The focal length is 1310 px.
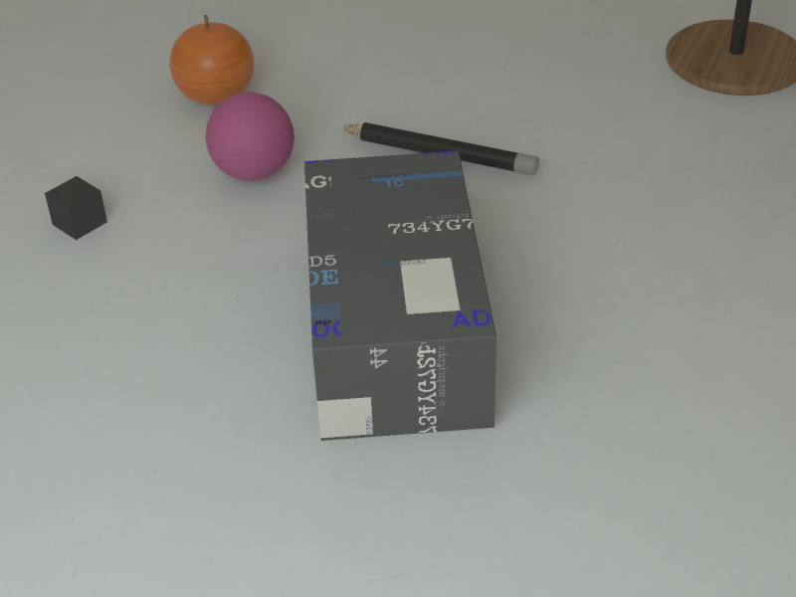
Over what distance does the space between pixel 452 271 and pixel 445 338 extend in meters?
0.053

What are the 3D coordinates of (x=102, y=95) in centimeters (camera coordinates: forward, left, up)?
(96.1, 21.6, 14.9)

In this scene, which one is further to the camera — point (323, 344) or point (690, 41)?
point (690, 41)

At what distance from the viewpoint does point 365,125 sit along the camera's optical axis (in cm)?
89.6

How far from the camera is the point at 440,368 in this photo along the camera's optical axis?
661 millimetres

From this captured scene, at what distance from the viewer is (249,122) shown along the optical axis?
831 mm

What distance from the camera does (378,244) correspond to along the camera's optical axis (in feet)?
2.326

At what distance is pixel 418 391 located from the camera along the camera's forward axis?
2.198 feet

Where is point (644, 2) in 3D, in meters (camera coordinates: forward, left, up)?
(1.046, -0.196, 0.236)

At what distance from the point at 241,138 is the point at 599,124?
253mm

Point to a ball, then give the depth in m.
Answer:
(250, 136), 0.831 m

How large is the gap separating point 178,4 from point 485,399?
1.749 feet

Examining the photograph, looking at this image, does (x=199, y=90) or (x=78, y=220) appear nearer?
(x=78, y=220)

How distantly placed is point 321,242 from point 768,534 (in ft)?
0.900

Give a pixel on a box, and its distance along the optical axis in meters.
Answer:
[397,298], 0.674 meters

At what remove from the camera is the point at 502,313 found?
0.762m

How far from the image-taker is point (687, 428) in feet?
2.258

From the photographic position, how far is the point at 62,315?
0.772m

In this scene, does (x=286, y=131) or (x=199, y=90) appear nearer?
(x=286, y=131)
